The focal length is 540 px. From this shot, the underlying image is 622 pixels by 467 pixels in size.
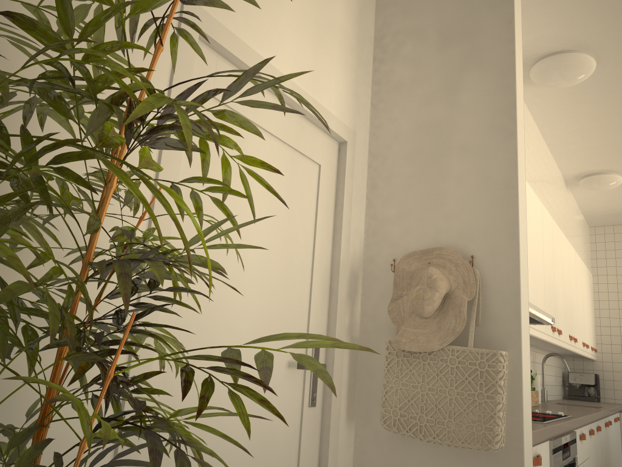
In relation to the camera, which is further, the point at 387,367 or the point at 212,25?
the point at 387,367

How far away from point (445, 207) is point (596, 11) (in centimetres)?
149

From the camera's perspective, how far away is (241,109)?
165 cm

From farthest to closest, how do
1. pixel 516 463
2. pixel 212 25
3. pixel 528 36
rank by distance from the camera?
pixel 528 36
pixel 516 463
pixel 212 25

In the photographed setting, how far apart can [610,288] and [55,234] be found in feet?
20.8

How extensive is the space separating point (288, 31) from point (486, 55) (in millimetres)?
806

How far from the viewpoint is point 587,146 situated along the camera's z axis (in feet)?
13.8

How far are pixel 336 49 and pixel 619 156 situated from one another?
3.25 m

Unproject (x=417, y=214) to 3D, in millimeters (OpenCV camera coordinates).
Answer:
(416, -59, 2103)

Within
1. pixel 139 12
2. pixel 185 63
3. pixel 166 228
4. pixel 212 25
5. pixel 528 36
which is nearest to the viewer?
pixel 139 12

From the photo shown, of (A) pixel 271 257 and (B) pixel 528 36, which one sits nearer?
(A) pixel 271 257

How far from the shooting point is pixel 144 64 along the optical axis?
1309mm

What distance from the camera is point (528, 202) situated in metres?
3.43

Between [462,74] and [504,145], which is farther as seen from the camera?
[462,74]

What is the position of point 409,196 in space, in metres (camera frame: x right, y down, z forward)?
(0.39, -0.13, 2.14)

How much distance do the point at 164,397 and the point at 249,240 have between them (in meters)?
0.53

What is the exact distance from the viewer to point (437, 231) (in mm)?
2041

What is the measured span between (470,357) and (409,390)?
0.80ft

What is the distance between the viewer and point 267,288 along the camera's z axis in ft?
5.61

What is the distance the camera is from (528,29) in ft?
9.35

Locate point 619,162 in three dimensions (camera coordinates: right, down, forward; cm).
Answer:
(255, -56, 444)

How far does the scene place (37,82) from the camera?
57cm

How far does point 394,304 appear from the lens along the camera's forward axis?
6.57ft
